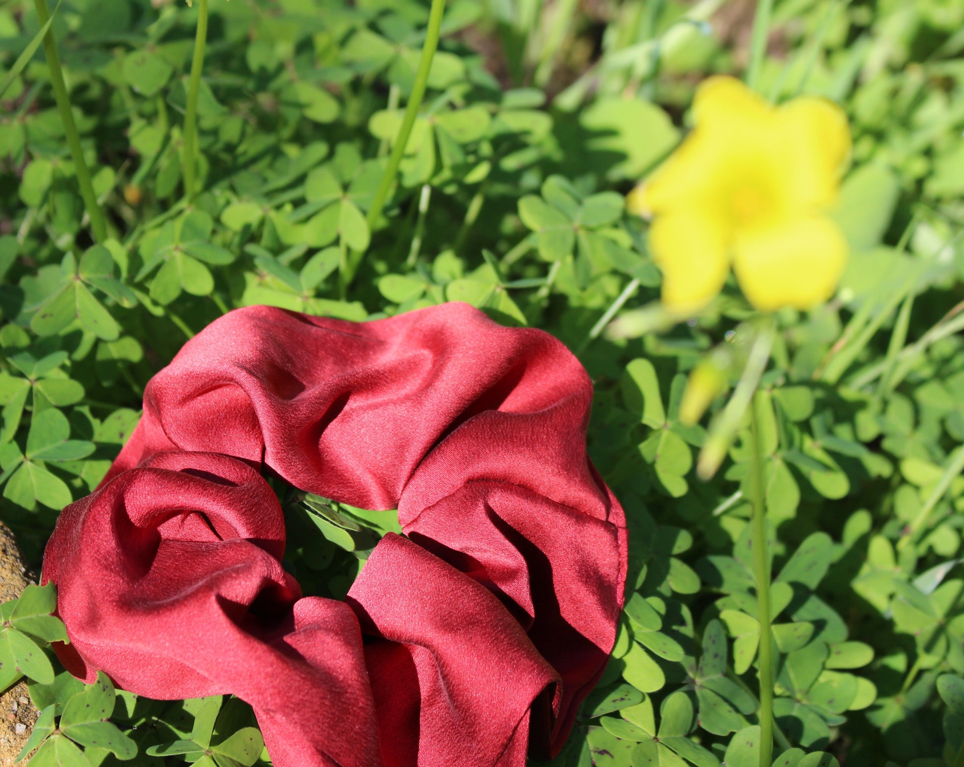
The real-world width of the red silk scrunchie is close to 105 mm.
